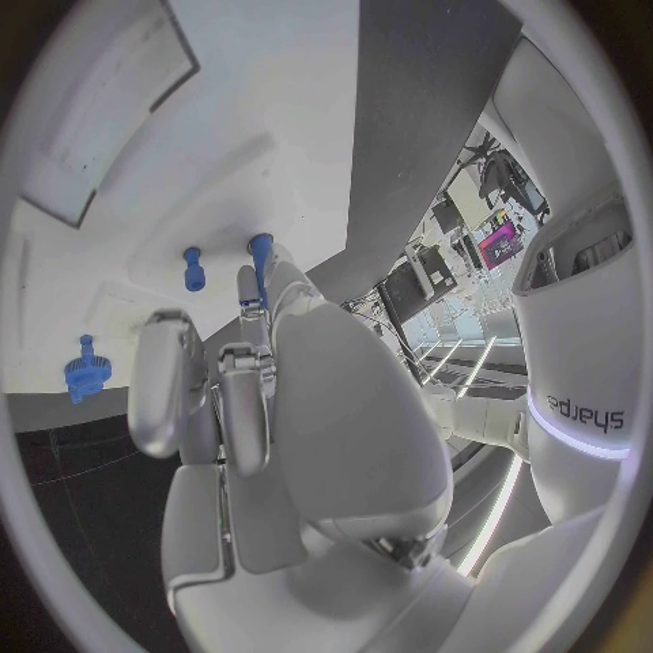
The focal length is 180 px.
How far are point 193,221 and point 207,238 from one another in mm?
17

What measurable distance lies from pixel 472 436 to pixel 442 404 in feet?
0.341

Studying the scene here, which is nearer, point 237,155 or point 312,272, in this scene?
point 237,155

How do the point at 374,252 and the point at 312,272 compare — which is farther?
the point at 374,252

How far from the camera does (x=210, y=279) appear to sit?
0.138 metres

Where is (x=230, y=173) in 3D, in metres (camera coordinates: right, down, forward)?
(-0.048, -0.065, 0.078)

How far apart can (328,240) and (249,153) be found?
0.135 metres

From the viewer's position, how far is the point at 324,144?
0.307ft

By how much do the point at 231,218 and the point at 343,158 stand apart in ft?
0.277

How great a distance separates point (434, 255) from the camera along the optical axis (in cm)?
127.4

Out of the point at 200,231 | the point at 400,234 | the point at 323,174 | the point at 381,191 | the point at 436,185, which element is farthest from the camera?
the point at 400,234

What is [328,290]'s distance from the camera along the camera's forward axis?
14.88 inches

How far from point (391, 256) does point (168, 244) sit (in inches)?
15.92

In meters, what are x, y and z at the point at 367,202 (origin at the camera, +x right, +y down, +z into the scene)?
(0.050, -0.105, 0.175)

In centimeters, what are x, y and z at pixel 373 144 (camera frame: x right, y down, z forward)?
(4.0, -10.9, 11.0)

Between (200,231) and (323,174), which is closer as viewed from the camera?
(200,231)

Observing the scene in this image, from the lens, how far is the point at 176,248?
0.299ft

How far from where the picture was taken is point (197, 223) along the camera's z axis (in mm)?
89

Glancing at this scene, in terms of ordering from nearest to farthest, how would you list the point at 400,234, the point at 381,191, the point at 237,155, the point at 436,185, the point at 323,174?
the point at 237,155
the point at 323,174
the point at 381,191
the point at 436,185
the point at 400,234

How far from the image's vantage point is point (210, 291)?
0.500ft

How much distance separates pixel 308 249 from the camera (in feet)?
0.639

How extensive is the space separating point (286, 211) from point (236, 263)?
5.5 centimetres

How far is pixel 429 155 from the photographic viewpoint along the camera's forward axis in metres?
0.140
